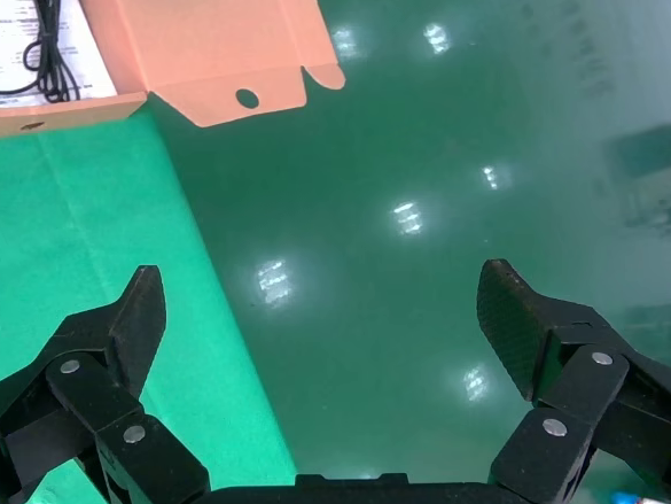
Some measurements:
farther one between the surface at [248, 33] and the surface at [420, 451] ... the surface at [420, 451]
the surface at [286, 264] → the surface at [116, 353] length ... 42.0 cm
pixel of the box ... [5, 117]
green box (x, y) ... not in this picture
